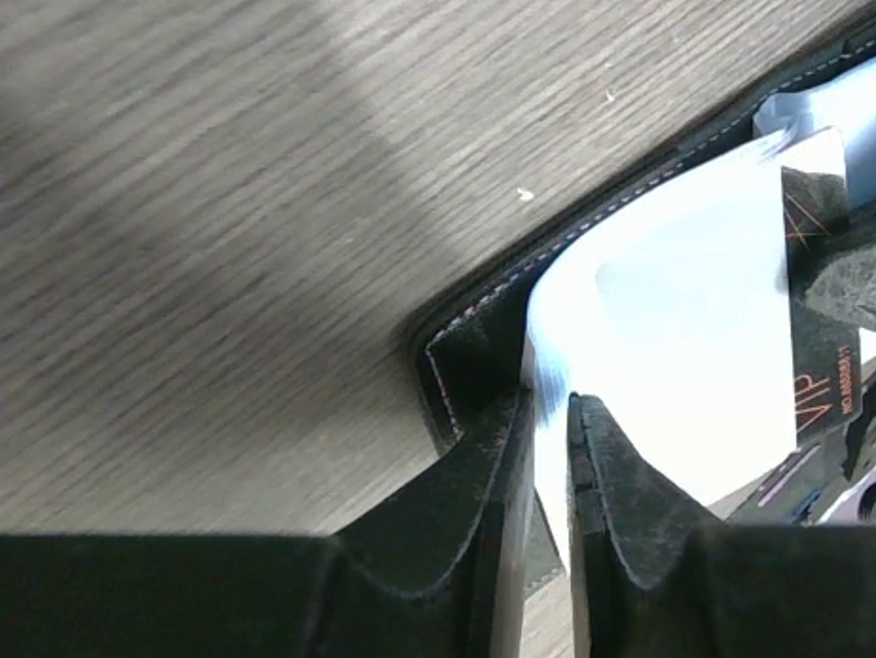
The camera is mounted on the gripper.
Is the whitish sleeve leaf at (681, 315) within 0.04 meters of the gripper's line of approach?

Yes

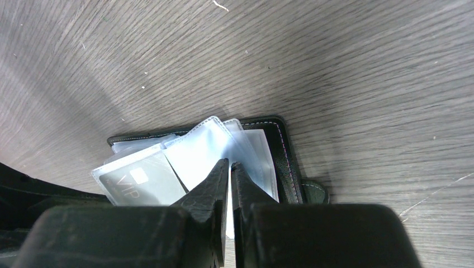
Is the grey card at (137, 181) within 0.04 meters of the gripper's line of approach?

No

